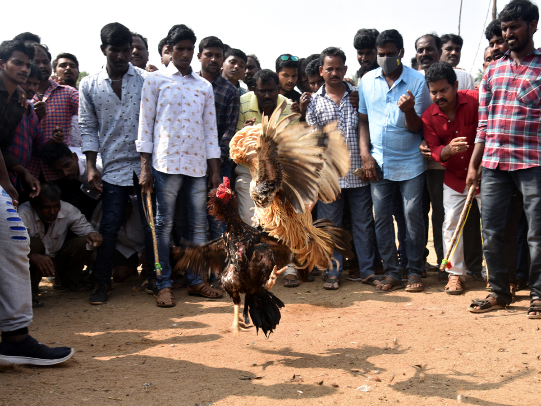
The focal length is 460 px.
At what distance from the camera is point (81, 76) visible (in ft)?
96.7

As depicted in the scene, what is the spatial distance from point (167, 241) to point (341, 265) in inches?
86.3

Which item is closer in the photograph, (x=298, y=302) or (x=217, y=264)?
(x=217, y=264)

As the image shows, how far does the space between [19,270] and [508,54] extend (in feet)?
15.3

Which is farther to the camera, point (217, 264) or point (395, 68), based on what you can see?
point (395, 68)

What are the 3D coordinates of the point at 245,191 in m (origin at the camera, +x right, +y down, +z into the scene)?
(-0.32, -0.15, 5.79)

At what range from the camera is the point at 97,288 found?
17.1 feet

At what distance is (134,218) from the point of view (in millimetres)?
5832

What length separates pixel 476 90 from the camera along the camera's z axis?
5.32m

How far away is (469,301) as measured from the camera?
4816 millimetres

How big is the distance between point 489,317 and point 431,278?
143 centimetres

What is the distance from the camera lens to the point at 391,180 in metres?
5.36

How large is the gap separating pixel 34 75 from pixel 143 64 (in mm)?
2114

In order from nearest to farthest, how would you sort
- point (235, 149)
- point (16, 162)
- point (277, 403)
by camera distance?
point (277, 403) → point (235, 149) → point (16, 162)

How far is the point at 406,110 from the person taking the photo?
5.08 metres

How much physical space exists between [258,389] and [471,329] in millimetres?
2094

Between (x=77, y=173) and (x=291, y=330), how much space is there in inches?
130

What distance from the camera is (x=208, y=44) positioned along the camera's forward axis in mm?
6008

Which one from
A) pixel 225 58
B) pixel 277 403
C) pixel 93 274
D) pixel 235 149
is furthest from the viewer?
pixel 225 58

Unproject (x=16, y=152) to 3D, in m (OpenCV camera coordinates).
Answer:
(-2.79, -0.55, 5.01)

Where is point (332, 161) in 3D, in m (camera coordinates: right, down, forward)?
(0.51, -0.35, 3.81)

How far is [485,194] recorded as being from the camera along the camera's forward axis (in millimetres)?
4477
